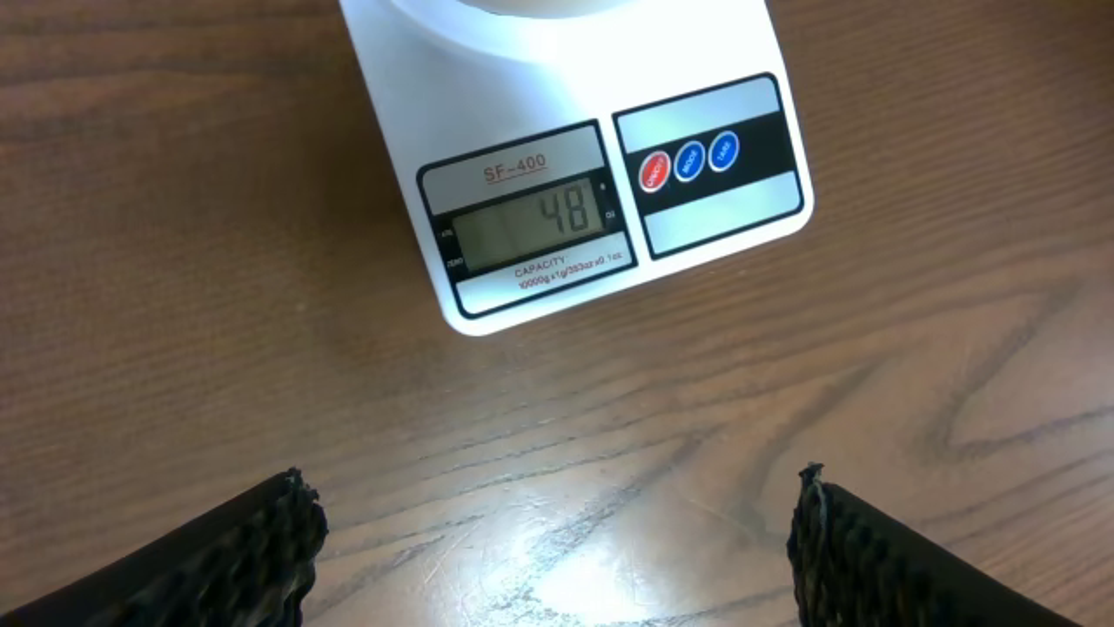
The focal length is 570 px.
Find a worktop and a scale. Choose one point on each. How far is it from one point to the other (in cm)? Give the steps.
Worktop: pixel (157, 263), depth ≈ 19.6 cm
Scale: pixel (523, 107), depth ≈ 19.8 cm
Difference in the image plane ≈ 14.0 cm
Depth difference = 19.8 - 19.6 = 0.2 cm
Straight-line distance = sqrt(difference in the image plane^2 + depth difference^2) = sqrt(14.0^2 + 0.2^2) = 14.0 cm
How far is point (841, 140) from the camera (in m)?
0.244
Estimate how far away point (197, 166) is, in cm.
20.0
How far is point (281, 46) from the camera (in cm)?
20.5
